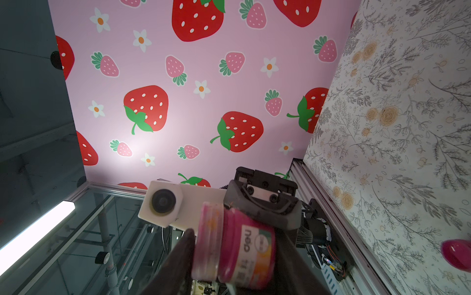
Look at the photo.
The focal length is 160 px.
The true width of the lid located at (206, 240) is 1.1 cm.
